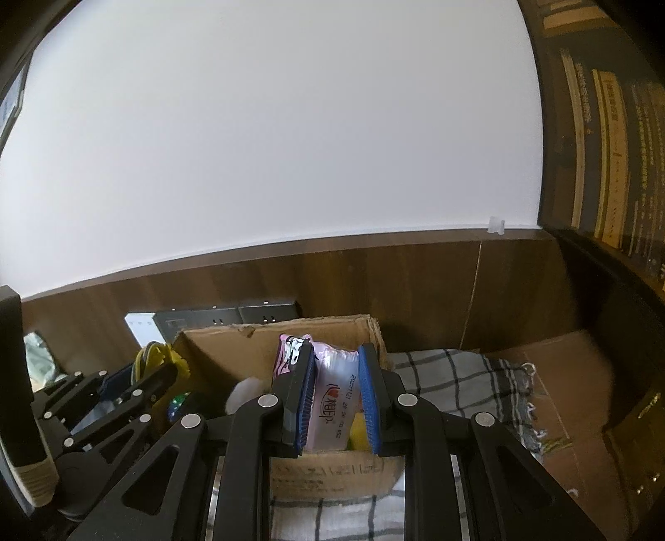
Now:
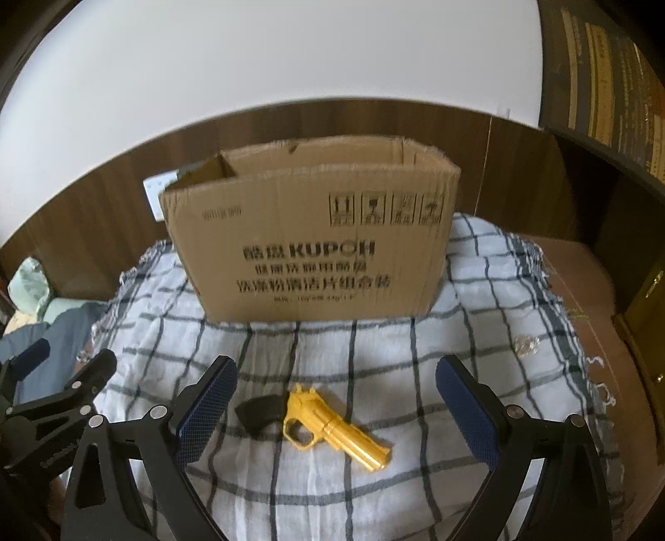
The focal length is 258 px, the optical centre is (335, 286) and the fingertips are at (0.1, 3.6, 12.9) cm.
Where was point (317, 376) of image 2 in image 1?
[290, 540]
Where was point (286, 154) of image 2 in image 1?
[245, 338]
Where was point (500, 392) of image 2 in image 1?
out of view
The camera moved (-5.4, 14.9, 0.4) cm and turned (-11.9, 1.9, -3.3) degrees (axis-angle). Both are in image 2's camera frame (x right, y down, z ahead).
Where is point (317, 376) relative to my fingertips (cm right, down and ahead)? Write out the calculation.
Match in image 1: (290, 540)
Lens distortion: too large to triangulate
Depth by eye ≈ 21.1 cm
Right of the camera ≈ -1.6 cm
Down from the camera ≈ 7.7 cm
Offset = (right, down, depth) - fingertips = (-1.6, 7.7, 21.1) - (0.1, 3.6, 12.9) = (-1.7, 4.1, 8.2) cm
Between the fingers? no
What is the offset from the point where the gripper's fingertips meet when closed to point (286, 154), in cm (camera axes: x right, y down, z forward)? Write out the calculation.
Match in image 1: (245, 338)
Lens distortion: too large to triangulate
Depth by eye ≈ 27.1 cm
Right of the camera ≈ -5.8 cm
Down from the camera ≈ -15.5 cm
Offset = (right, down, depth) - fingertips = (-5.8, -15.5, 27.1) - (0.1, 3.6, 12.9) = (-5.9, -19.1, 14.2) cm
Between the fingers? no
